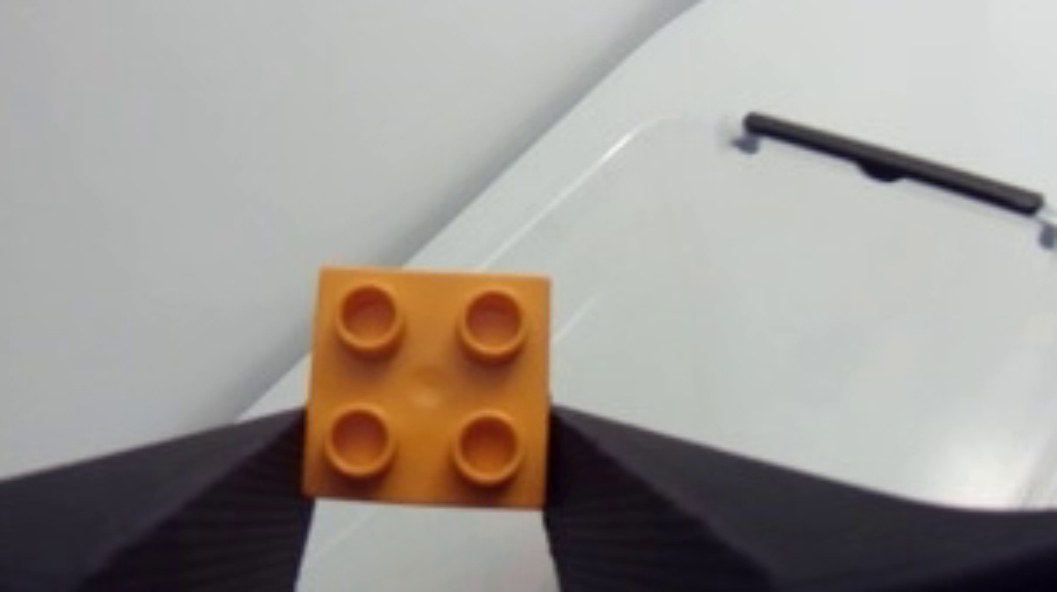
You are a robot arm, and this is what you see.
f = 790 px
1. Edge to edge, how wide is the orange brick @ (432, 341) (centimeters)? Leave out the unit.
3.0
